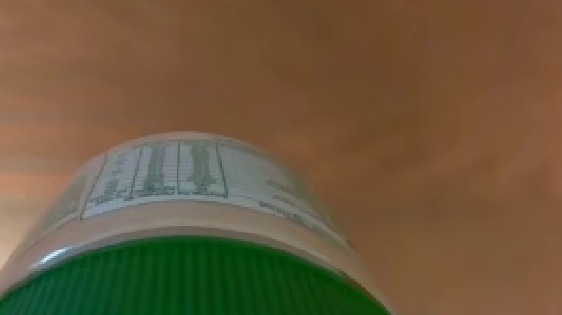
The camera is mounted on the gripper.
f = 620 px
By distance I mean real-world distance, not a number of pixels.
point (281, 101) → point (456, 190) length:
12.4 cm
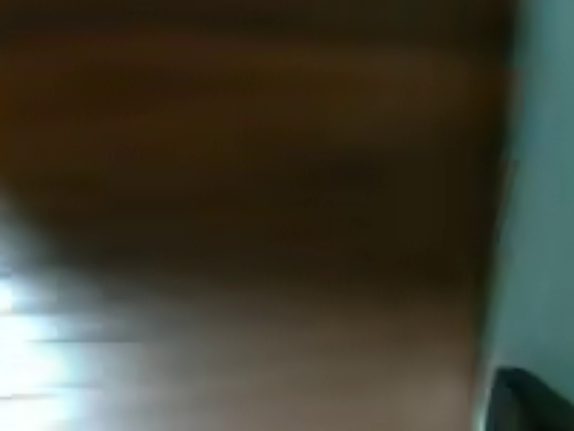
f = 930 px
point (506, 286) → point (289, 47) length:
3.9 cm
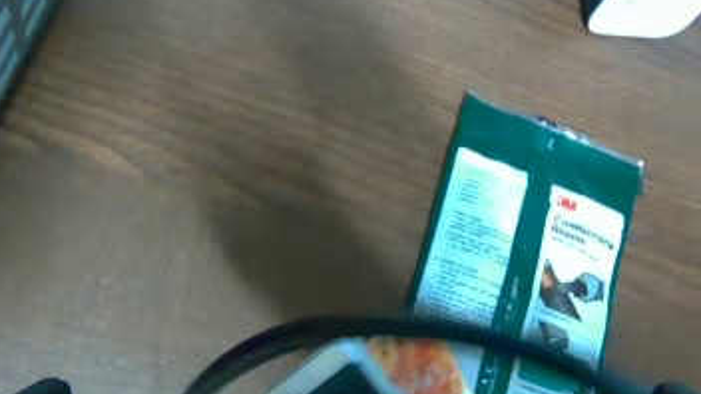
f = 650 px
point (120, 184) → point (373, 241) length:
15.8 cm
